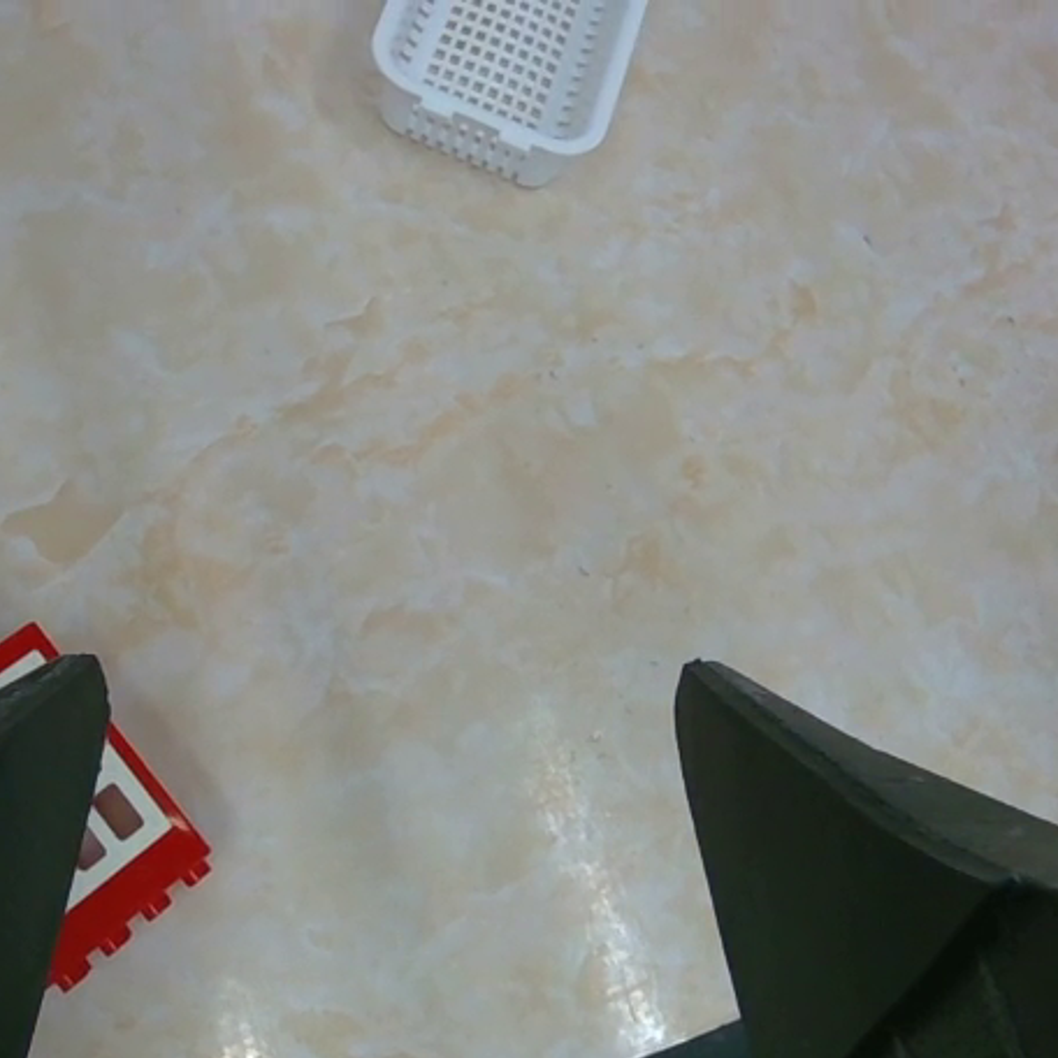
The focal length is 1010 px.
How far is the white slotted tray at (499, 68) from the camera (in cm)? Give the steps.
Actual size ≈ 10.2 cm
Opposite edges: (383, 93), (618, 93)
Size in the image = 618 − 383 = 235 px
Distance = focal length × actual size / size in the image = 1010 × 10.2 / 235 = 43.8 cm
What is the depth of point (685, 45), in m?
0.51
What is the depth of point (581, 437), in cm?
42.6
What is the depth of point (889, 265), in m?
0.49
